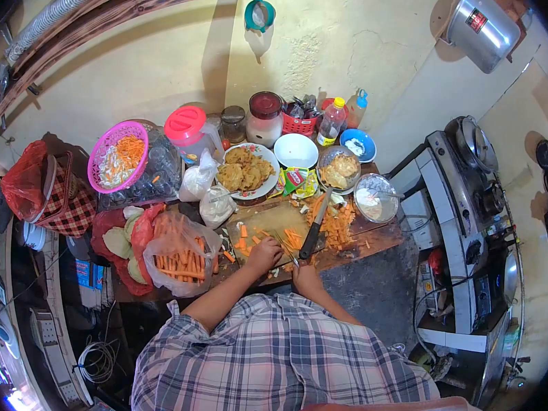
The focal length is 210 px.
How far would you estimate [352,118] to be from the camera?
29.72 inches

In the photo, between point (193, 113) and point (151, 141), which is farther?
point (151, 141)

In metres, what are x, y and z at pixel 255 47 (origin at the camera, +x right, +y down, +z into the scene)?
(-0.052, -0.456, 0.487)

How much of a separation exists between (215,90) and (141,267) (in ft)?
2.075

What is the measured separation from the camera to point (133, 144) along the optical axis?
61.0 cm

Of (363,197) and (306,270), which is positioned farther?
(363,197)

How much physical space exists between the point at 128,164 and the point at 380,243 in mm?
915

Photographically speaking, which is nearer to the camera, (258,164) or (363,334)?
(363,334)

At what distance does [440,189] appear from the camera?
1084 millimetres

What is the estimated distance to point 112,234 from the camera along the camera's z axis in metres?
0.568

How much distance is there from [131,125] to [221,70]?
38.3cm

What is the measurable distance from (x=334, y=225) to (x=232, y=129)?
491 mm

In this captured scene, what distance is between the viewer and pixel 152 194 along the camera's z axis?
0.706 meters

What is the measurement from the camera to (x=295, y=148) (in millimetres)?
783

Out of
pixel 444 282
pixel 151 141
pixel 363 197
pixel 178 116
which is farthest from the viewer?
pixel 444 282

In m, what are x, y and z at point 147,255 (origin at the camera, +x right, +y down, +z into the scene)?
(-0.339, 0.137, 0.485)

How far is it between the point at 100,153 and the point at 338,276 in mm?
1568

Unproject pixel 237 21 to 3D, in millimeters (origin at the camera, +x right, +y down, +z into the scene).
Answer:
(-92, -477, 390)

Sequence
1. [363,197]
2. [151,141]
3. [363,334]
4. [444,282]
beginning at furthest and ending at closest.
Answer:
[444,282] → [363,197] → [151,141] → [363,334]

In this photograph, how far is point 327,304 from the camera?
0.470m

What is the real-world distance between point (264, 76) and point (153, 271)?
680 mm

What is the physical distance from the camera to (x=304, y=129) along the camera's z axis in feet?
2.532

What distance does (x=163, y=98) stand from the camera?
0.565 m
